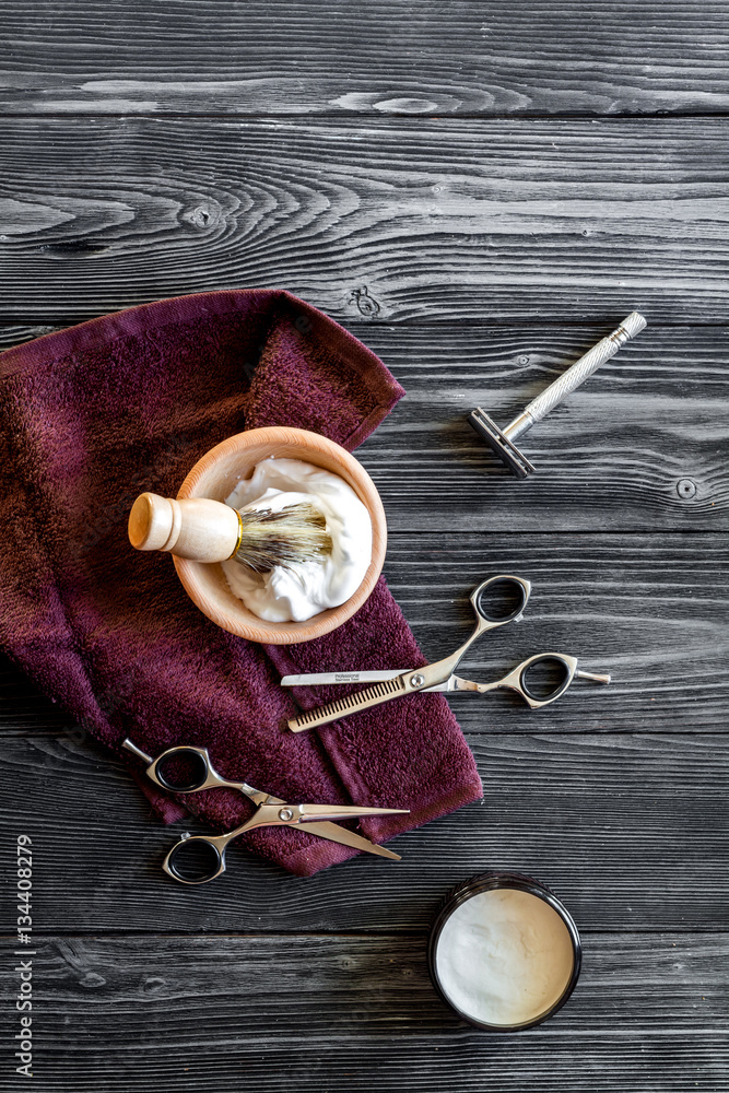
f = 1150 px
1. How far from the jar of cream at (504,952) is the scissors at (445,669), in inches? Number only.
6.2
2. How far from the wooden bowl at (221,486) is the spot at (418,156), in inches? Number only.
8.7
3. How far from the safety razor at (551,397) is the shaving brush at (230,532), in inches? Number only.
7.8
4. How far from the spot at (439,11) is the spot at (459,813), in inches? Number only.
17.6
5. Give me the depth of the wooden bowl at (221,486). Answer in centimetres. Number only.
58.5
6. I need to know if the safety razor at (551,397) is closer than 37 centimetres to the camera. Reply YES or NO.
NO
